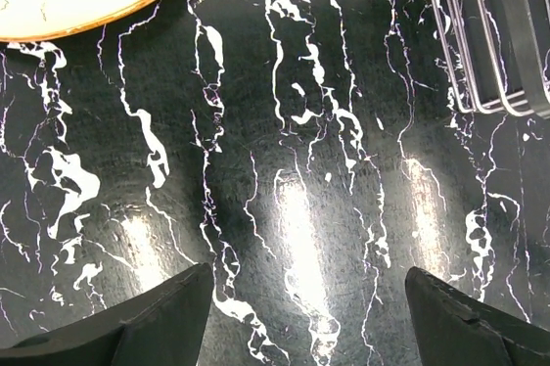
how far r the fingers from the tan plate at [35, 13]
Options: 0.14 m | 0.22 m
0.22 m
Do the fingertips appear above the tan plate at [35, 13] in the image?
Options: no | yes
no
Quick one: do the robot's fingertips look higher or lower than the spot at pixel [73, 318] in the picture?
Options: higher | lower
higher
